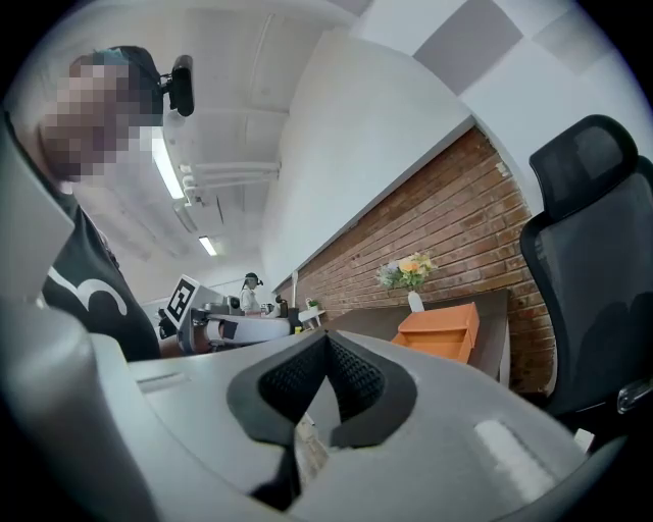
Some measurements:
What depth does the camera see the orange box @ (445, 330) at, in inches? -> 13.8 inches
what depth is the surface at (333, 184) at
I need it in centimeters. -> 108.2 centimeters
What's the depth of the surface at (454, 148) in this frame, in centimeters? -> 49.0 centimeters
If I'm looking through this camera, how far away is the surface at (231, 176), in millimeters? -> 1685 millimeters
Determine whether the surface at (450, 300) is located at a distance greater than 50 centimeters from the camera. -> Yes
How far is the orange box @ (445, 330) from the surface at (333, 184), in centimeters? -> 108.4 centimeters
